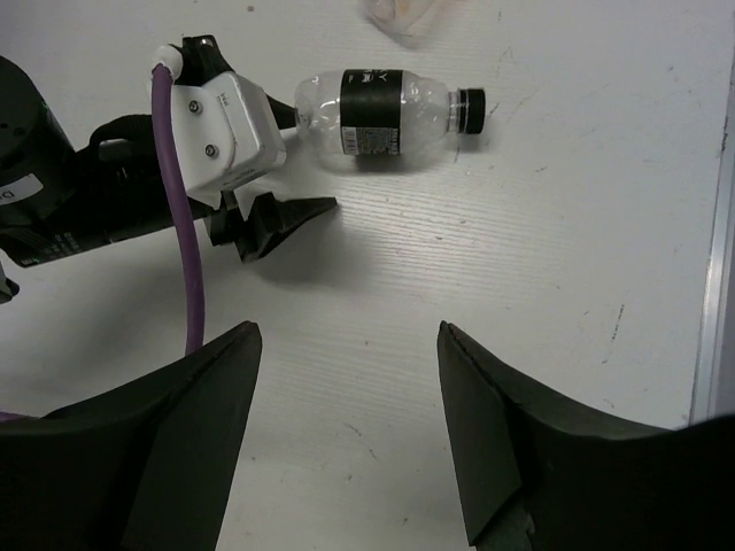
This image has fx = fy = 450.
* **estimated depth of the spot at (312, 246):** 36.7 cm.
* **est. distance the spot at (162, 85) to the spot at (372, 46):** 23.4 cm.
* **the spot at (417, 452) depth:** 33.9 cm.
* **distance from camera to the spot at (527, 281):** 33.7 cm.
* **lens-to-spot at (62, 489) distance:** 5.6 cm.
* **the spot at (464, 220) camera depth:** 34.9 cm.
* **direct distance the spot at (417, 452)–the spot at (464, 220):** 18.1 cm.
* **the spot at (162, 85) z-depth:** 19.2 cm.
